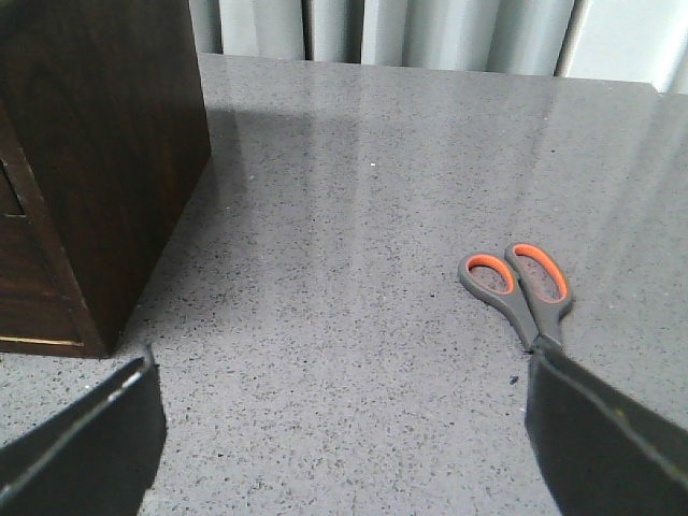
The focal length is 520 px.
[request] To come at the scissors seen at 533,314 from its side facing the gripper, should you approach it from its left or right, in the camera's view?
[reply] Left
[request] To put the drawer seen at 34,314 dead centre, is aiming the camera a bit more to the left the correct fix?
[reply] Yes
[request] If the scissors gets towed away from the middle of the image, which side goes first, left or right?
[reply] Right
